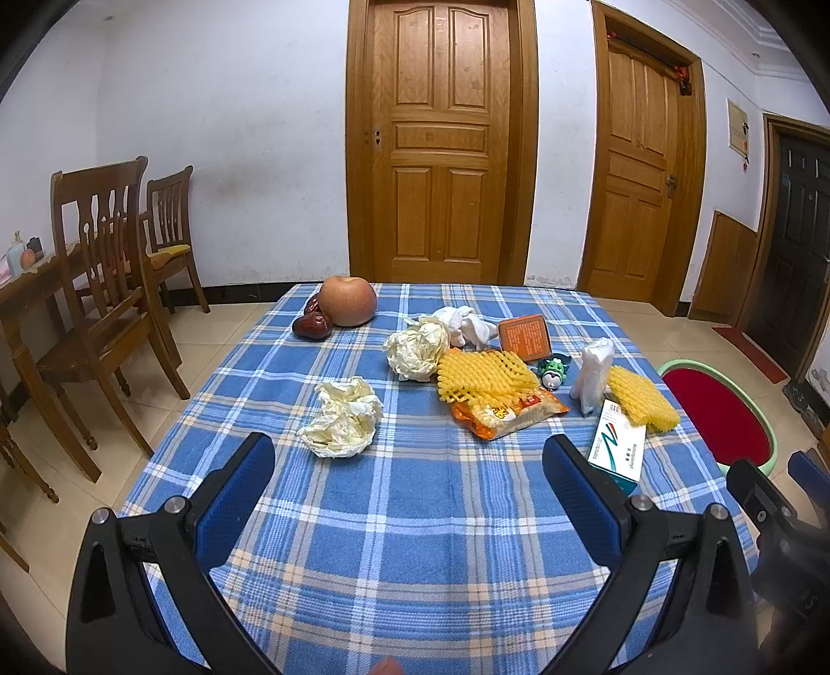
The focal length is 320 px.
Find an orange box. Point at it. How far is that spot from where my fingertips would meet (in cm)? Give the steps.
Where the fingertips would meet: pixel (410, 426), depth ≈ 13.1 cm
Orange box: pixel (525, 336), depth ≈ 30.8 cm
Forward = object depth - fingertip depth = 30.8 - 13.1 = 17.7 cm
Right of the fingertips ≈ 11.6 cm
Down from the fingertips ≈ -4.2 cm
Distance = √(forward² + right² + down²) = √(17.7² + 11.6² + (-4.2)²) = 21.6 cm
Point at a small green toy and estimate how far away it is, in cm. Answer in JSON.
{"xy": [551, 368], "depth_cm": 31.1}
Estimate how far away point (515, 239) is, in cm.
160.5
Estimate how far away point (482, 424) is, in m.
0.245
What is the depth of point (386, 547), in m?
0.173
